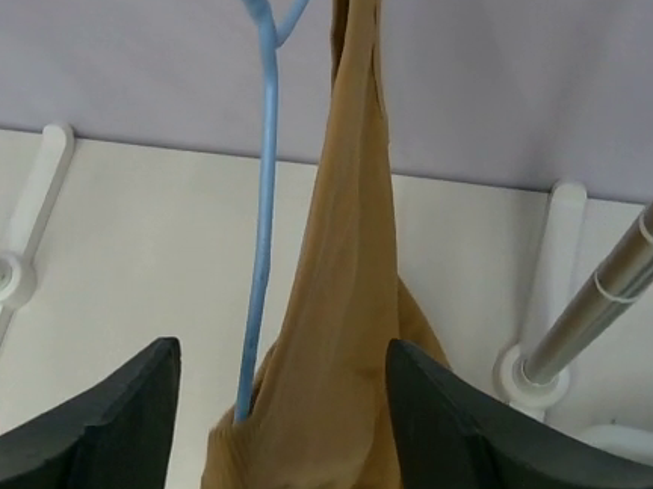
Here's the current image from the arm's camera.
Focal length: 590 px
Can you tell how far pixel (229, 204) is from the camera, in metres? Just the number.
0.615
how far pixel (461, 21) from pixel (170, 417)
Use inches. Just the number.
14.1
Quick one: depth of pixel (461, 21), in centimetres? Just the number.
40.8
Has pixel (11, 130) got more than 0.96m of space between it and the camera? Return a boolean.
false
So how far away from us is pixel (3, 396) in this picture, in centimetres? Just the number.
55.3
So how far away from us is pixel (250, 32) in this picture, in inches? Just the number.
17.8
